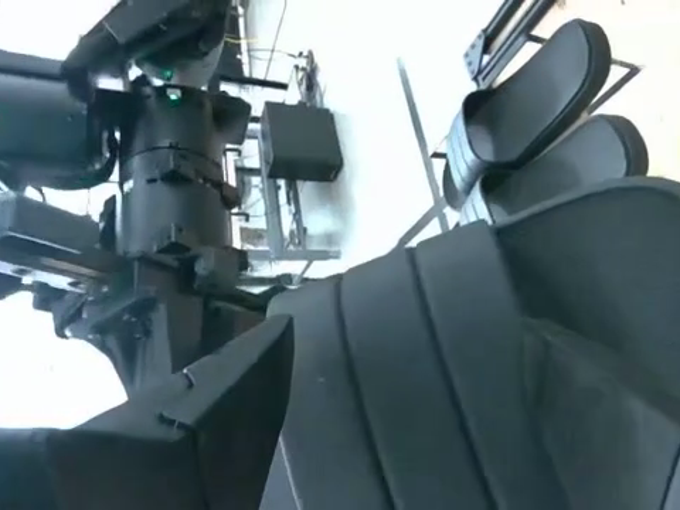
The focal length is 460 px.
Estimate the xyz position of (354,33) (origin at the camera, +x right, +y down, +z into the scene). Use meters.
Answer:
(0.120, -1.715, 3.551)

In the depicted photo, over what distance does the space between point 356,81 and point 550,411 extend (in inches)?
145.46

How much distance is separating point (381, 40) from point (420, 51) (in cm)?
58.1

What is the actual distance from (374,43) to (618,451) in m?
3.527

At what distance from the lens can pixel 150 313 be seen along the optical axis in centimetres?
17.4

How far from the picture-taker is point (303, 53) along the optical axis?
468.0cm

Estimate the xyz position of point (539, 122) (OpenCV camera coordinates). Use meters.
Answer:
(0.195, -0.130, 0.435)

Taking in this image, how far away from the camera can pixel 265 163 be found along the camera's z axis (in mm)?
3707

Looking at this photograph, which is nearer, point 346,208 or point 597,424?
point 597,424

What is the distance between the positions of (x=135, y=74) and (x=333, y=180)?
12.385 ft

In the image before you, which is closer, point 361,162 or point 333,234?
point 361,162

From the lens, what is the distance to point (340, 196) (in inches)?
150.66

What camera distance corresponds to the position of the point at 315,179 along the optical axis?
12.621 feet

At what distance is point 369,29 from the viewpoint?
10.951 feet

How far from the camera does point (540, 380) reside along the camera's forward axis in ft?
0.299

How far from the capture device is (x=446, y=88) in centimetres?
242.0
